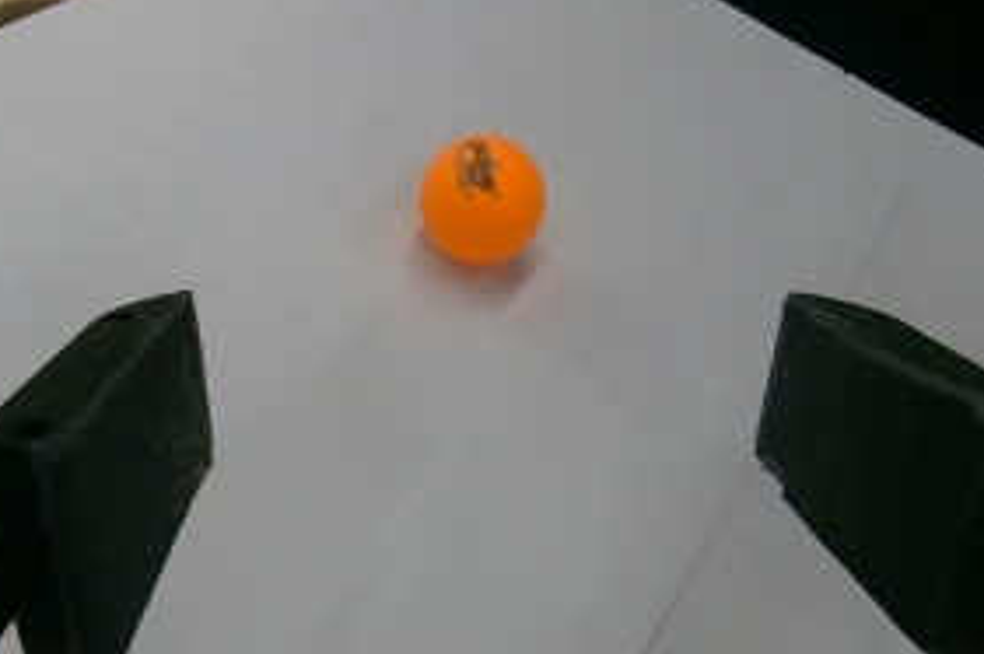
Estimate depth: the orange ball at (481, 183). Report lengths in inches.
~8.9 inches
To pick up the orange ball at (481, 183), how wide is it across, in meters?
~0.038 meters
